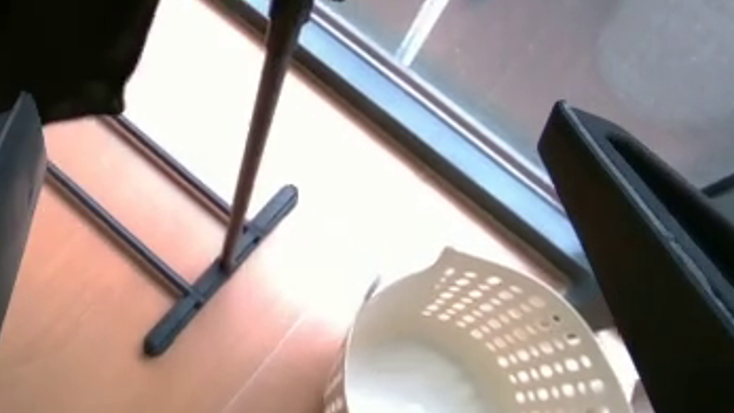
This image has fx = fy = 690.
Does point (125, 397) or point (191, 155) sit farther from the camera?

Point (191, 155).

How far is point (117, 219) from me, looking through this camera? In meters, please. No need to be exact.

Roughly 1.2 m.

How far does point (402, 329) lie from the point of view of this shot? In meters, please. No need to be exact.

Roughly 1.2 m.

